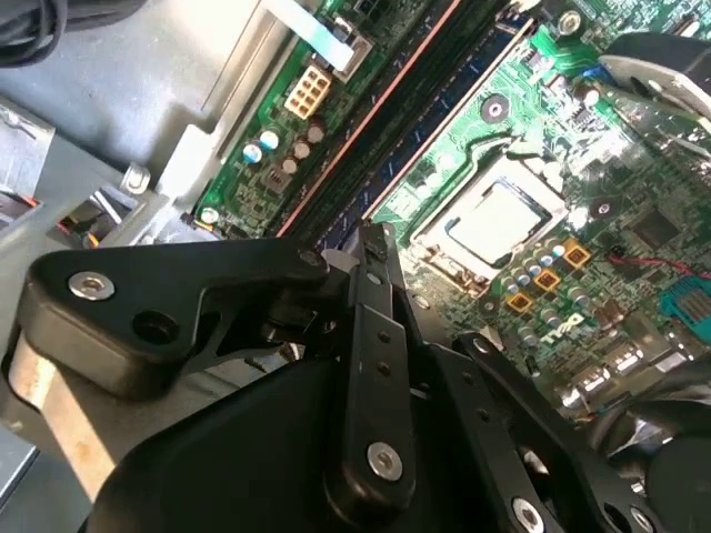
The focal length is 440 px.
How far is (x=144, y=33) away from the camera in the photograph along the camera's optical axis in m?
0.19

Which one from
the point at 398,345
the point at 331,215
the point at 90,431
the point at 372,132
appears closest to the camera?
the point at 90,431

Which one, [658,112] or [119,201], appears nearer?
[658,112]

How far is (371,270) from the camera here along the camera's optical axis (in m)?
0.12

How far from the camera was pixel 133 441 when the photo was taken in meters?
0.06

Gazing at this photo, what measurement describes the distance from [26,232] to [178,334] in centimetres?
12.5

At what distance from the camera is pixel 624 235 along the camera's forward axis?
218 mm

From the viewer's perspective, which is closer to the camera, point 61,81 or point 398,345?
point 398,345

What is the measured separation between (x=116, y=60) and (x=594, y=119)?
0.21 m

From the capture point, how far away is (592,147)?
193 millimetres

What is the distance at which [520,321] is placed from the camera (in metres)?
0.25

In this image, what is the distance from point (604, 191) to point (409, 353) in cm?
15.4

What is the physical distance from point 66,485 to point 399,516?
194mm

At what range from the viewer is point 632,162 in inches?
7.74

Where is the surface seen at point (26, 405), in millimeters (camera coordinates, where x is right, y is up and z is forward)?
(-54, -23, 71)

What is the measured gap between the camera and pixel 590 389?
267 mm

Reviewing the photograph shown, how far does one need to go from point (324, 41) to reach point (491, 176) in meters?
0.09

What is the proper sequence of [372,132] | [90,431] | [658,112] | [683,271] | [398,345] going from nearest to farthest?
[90,431], [398,345], [658,112], [372,132], [683,271]

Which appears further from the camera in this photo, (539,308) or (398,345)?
(539,308)

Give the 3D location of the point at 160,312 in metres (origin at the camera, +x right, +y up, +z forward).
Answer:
(-0.032, -0.008, 0.071)

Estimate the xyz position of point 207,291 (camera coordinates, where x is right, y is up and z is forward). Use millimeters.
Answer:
(-28, -5, 83)

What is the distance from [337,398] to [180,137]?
0.582 ft

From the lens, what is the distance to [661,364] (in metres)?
0.22
